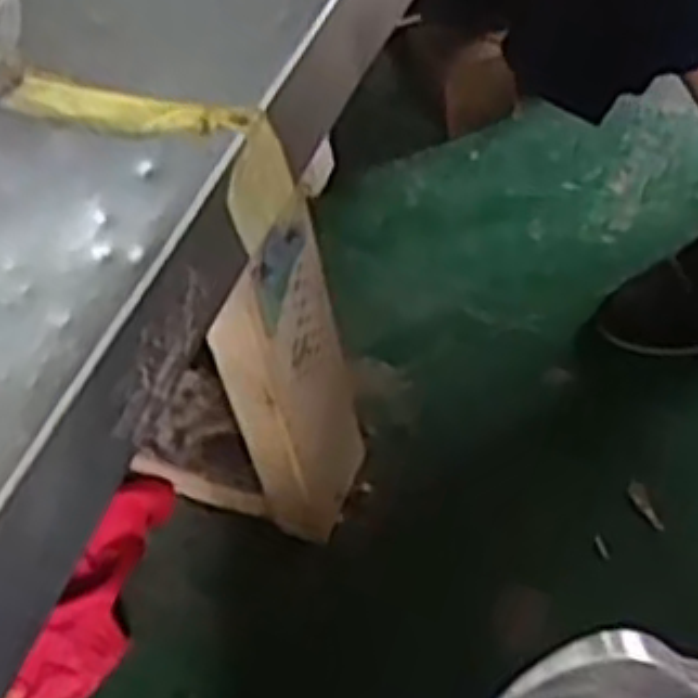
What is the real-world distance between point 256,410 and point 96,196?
1.540ft

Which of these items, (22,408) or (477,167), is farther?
(477,167)

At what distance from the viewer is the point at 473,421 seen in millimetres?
1247

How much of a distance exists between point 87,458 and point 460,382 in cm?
84.3

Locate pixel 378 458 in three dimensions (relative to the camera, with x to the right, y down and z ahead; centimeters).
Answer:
(2.9, 10.4, 124.2)

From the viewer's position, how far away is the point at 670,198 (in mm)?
1348

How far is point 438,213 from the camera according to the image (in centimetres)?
139.8

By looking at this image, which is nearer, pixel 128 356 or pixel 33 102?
pixel 128 356

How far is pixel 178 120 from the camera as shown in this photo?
526 mm

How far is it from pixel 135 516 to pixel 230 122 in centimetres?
71.3

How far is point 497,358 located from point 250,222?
782 millimetres

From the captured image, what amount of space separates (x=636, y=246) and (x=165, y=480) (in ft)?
1.74

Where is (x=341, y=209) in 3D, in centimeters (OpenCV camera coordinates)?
(-0.8, -15.3, 138.5)

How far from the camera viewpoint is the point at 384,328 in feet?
4.36

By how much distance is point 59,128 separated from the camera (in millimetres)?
540

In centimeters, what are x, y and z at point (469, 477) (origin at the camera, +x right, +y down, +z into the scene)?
(11.4, 12.0, 120.2)

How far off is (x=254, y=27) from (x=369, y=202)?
83.6 centimetres

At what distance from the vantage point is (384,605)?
3.764 feet

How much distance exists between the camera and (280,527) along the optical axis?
115.1 centimetres

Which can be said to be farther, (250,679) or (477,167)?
(477,167)

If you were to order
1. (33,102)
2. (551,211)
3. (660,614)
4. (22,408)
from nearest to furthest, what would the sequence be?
(22,408), (33,102), (660,614), (551,211)

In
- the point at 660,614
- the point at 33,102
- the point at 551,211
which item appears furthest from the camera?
the point at 551,211

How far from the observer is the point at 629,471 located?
116.4 cm
